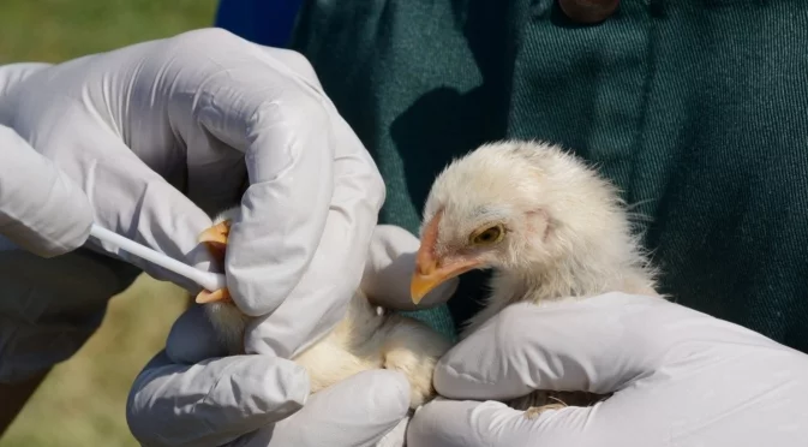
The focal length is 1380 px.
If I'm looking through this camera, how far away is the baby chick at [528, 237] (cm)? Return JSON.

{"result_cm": 34.5}

